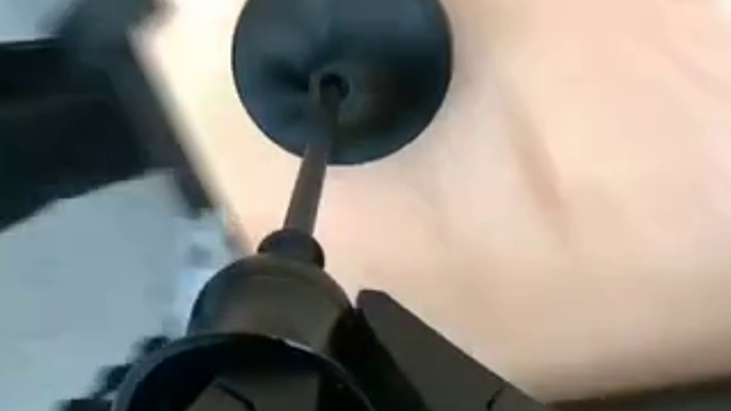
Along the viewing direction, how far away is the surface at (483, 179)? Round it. 26 centimeters
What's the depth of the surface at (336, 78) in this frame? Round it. 22 centimeters
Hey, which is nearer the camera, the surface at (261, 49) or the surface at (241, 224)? the surface at (261, 49)
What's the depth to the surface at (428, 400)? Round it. 7 centimeters
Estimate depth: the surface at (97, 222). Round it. 130 centimeters
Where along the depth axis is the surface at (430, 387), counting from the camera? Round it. 8 centimeters
